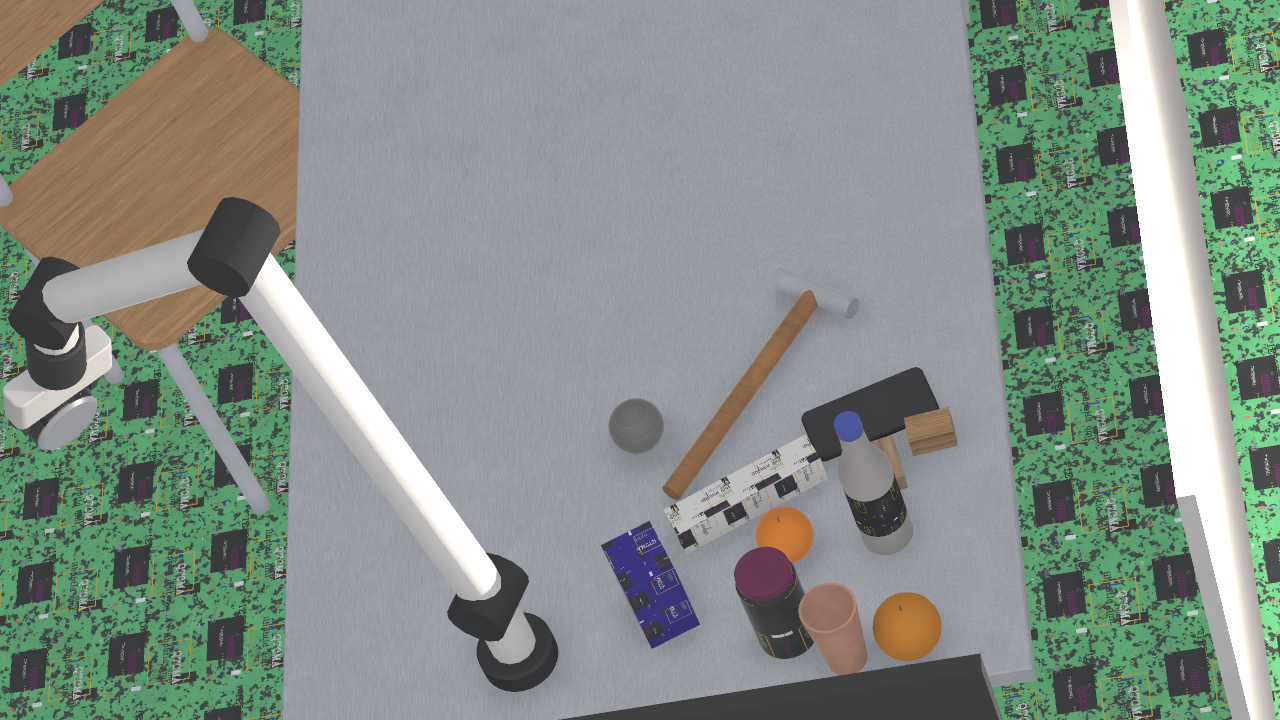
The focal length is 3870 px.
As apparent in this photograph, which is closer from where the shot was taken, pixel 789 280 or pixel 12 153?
pixel 789 280

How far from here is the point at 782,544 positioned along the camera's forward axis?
14.533 feet

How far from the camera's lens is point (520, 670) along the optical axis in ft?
14.57

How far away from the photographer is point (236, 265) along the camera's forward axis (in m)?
3.87

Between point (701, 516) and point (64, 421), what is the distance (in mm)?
739

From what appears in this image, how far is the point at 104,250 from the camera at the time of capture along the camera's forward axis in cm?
553.0

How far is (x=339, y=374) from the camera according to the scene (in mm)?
4045

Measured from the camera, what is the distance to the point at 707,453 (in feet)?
15.00

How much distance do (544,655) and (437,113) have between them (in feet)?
2.89

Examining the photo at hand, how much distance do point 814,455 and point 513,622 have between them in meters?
0.41

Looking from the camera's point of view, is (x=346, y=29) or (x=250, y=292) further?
(x=346, y=29)

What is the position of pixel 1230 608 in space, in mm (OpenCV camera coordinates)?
(668, 281, 4381)

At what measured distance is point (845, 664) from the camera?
171.07 inches

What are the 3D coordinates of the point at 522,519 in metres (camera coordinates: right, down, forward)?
(-0.140, 0.190, 4.606)

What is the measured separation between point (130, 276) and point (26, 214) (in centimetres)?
163.6

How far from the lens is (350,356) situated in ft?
15.79

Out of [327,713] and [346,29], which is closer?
[327,713]
